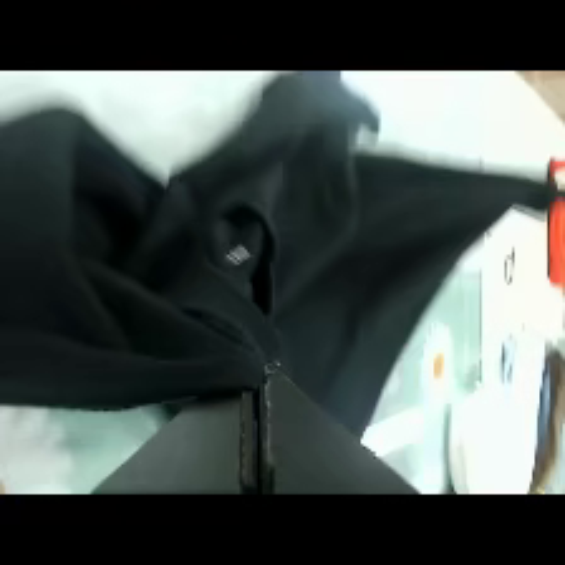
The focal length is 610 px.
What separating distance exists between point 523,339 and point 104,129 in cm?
97.6

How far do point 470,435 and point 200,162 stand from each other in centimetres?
66.4

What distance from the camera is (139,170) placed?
367 millimetres

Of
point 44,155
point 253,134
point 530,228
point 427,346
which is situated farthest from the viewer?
point 530,228

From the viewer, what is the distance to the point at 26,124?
0.310 meters

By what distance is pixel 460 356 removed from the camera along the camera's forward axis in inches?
33.71

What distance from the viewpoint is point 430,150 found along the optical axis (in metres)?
0.755

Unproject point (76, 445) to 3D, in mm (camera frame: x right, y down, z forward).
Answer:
(-105, 86, 342)

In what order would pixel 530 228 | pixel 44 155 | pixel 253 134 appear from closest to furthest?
pixel 44 155
pixel 253 134
pixel 530 228

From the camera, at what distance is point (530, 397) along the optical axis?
3.845 ft

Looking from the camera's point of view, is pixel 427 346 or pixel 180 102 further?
pixel 427 346

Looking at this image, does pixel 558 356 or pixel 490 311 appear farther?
pixel 558 356

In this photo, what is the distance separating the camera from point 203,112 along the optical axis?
16.77 inches

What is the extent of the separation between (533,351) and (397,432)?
2.020 ft

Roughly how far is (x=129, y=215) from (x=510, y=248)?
0.862 m

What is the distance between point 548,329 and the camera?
1.281 metres

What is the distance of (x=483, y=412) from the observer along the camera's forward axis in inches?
36.97

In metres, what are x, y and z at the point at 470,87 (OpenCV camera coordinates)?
(0.299, -0.297, 0.873)

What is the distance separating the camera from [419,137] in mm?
730

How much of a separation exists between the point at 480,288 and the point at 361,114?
0.444 metres

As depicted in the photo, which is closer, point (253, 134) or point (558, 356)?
point (253, 134)

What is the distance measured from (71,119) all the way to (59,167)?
0.032m

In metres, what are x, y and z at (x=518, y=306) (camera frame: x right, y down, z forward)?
(0.460, 0.025, 1.093)
